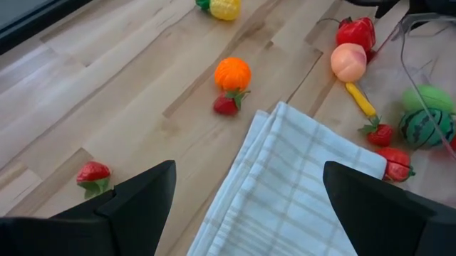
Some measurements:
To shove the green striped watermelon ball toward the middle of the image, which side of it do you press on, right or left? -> Right.
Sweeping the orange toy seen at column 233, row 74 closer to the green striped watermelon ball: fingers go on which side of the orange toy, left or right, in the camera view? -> Left.
